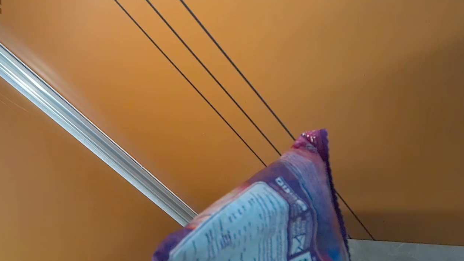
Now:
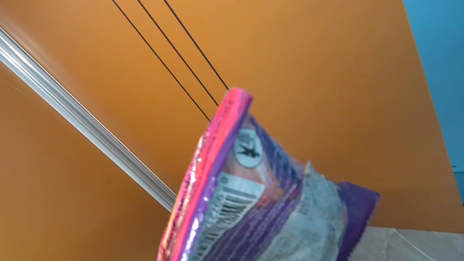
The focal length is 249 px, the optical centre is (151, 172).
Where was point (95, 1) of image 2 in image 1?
[94, 1]
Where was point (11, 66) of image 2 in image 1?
[15, 84]
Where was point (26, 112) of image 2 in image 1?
[32, 131]
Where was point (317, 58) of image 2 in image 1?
[373, 33]
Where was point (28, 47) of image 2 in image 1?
[31, 63]
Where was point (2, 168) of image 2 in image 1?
[6, 191]
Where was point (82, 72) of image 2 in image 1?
[87, 84]
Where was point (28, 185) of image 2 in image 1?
[34, 209]
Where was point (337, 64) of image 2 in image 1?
[402, 38]
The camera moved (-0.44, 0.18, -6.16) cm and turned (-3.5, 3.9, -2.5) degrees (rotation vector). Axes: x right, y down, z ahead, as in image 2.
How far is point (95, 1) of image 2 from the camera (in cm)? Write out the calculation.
In image 1: (94, 1)
Lens distortion: small, but non-square pixels can throw off triangulation
Depth ~ 39.1 cm
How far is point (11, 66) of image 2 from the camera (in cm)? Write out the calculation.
In image 1: (15, 84)
Lens distortion: small, but non-square pixels can throw off triangulation
Depth ~ 61.1 cm
